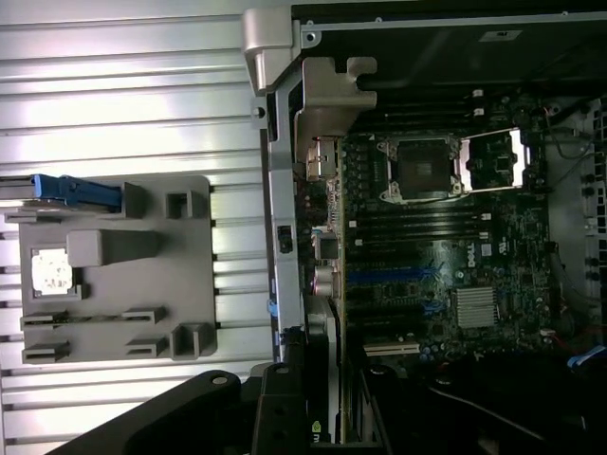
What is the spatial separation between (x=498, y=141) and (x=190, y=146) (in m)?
0.353

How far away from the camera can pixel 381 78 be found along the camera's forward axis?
39.0 centimetres

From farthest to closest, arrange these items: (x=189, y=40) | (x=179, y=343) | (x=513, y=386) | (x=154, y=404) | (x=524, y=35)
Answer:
(x=189, y=40) → (x=179, y=343) → (x=513, y=386) → (x=524, y=35) → (x=154, y=404)

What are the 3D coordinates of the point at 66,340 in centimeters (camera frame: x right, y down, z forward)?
(-27.1, 12.5, 42.4)

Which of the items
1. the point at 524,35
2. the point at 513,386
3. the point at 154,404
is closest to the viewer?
the point at 154,404

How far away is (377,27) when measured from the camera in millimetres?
269

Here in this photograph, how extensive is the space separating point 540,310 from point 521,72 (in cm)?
26.4

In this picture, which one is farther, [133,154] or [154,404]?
[133,154]

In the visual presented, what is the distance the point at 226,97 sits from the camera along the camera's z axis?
43.2 cm

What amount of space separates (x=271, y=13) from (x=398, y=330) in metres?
0.334

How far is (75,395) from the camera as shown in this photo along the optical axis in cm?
43.3

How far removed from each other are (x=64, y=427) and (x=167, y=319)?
179 mm

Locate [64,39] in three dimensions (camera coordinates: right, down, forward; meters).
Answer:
(-0.276, -0.225, 0.429)

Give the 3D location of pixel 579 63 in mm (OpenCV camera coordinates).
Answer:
(276, -169, 368)

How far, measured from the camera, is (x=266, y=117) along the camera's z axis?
28.1 cm

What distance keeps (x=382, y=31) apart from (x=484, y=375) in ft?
1.088

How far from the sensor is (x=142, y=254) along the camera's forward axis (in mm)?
388

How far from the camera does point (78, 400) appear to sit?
43.3cm

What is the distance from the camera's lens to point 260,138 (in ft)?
1.399

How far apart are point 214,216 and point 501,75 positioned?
0.351m

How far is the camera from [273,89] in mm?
279

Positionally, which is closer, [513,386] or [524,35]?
[524,35]

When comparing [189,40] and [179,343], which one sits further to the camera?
[189,40]
